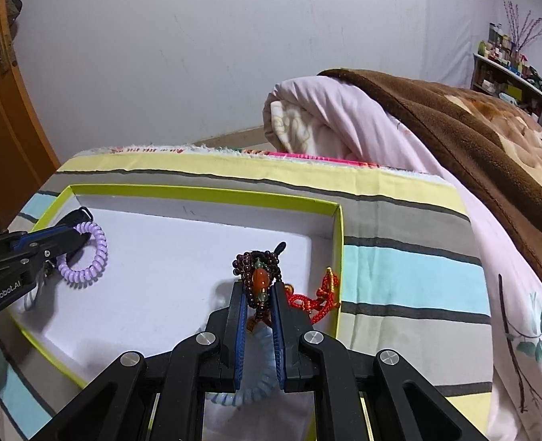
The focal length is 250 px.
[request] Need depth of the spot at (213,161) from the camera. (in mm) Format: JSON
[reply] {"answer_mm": 253}
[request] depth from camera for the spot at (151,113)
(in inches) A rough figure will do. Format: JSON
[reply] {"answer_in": 39}
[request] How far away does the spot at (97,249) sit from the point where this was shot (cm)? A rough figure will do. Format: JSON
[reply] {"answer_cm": 16}
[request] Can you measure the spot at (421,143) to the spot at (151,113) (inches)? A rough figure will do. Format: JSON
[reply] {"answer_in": 44}
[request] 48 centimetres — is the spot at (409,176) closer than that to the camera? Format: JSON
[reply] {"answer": true}
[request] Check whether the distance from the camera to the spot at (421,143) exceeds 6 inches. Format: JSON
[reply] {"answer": true}
